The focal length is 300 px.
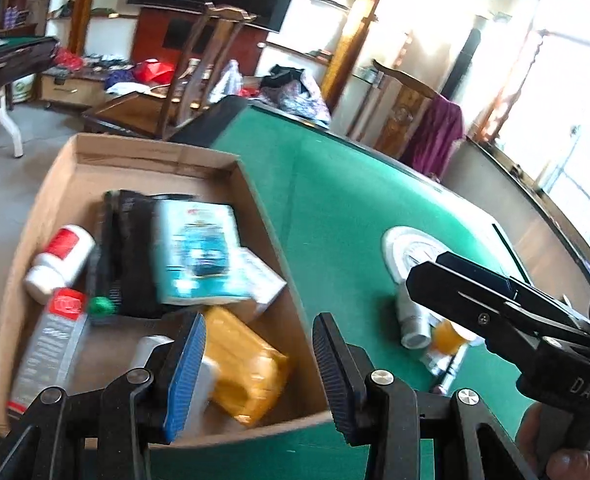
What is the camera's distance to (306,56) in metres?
1.942

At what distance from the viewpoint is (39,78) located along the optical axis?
1571 mm

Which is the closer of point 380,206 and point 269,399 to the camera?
point 269,399

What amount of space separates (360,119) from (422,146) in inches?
12.41

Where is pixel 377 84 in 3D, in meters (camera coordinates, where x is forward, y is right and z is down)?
(1.298, 0.419, -0.751)

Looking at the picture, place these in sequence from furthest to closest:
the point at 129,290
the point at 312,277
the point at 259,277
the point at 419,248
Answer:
the point at 419,248 > the point at 312,277 > the point at 259,277 > the point at 129,290

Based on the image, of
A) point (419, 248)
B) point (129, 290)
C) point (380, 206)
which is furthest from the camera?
point (380, 206)

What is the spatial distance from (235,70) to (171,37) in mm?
741

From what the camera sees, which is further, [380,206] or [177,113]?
[177,113]

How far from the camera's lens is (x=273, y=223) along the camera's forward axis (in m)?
0.362

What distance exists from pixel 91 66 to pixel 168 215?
8.348 feet

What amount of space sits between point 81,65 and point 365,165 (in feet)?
7.903

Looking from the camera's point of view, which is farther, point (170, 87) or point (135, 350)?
point (170, 87)

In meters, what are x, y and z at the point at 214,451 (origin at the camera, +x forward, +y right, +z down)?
(0.156, -0.048, 0.137)

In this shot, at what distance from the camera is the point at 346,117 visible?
7.064 feet

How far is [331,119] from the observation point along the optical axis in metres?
2.147

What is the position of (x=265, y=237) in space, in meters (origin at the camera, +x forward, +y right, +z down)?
(0.281, -0.028, -0.002)

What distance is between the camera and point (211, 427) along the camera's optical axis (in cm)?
16.1

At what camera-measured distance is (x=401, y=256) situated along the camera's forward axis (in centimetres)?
42.2

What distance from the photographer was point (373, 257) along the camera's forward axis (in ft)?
1.282

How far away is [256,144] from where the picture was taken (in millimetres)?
514

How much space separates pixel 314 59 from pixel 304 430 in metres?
2.301

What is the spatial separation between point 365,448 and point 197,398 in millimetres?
145
